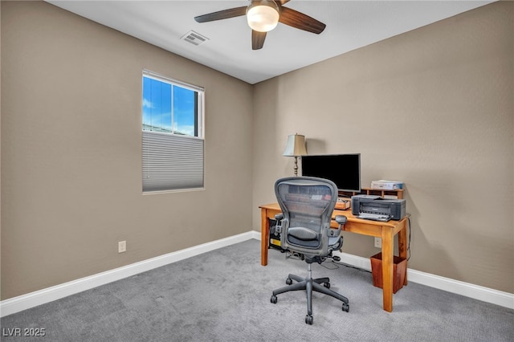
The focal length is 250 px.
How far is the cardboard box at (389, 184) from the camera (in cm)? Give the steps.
Edges: (370, 184), (403, 185)
Real size ≈ 34.6 cm
Size in the image = √((403 - 370)² + (185 - 184)²) = 33 px
Depth = focal length × real size / size in the image = 250 × 34.6 / 33 = 262.1 cm
